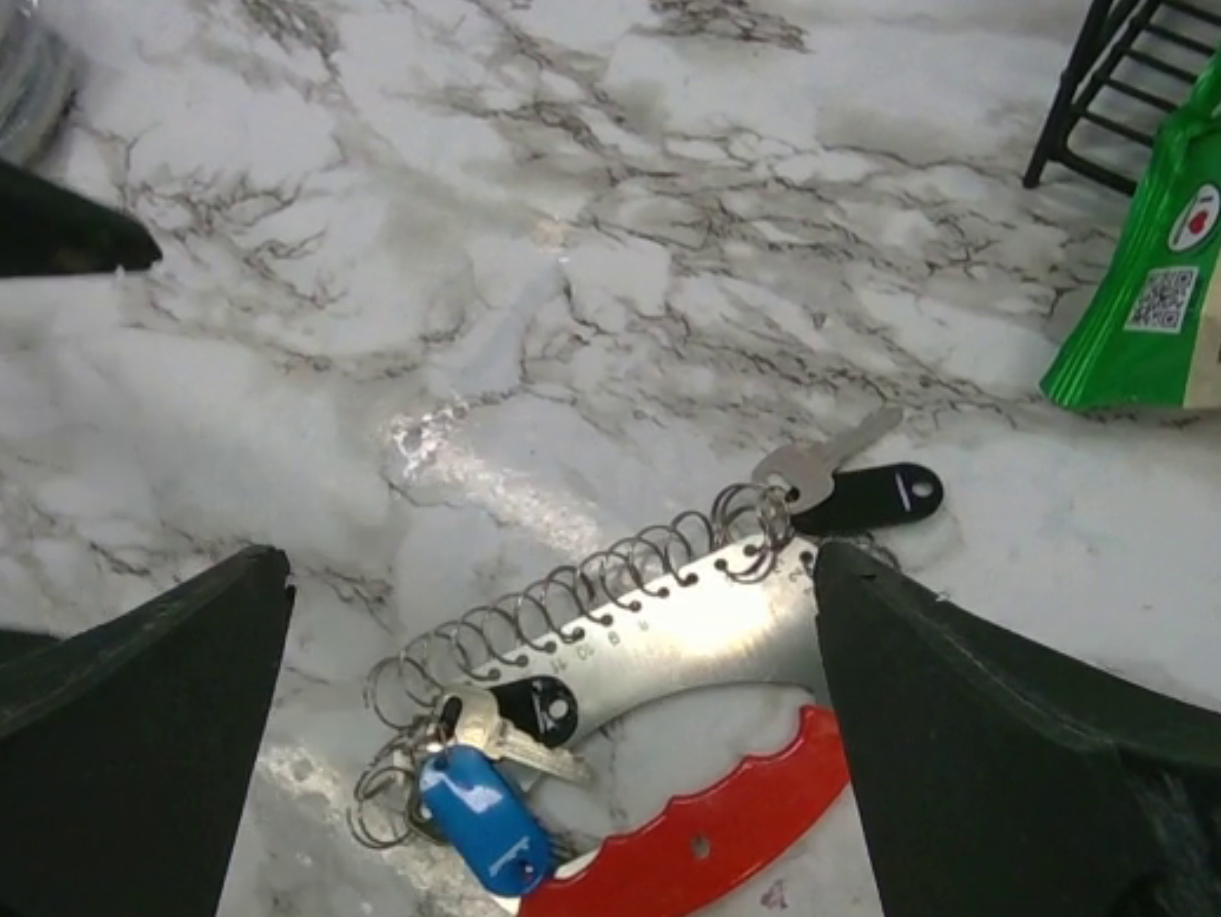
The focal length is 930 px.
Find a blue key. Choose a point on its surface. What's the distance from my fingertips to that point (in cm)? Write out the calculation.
Where the fingertips would meet: at (545, 568), depth ≈ 14.9 cm
Blue key: at (479, 812), depth ≈ 27.2 cm
Forward = object depth - fingertip depth = 27.2 - 14.9 = 12.3 cm
Right of the fingertips ≈ -2.5 cm
Down from the fingertips ≈ 8.8 cm
Distance = sqrt(forward^2 + right^2 + down^2) = sqrt(12.3^2 + (-2.5)^2 + 8.8^2) = 15.3 cm
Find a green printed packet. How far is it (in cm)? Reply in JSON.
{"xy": [1208, 312], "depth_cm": 24.5}
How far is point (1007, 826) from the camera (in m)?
0.081
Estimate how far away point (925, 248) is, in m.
0.322
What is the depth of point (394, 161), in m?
0.383
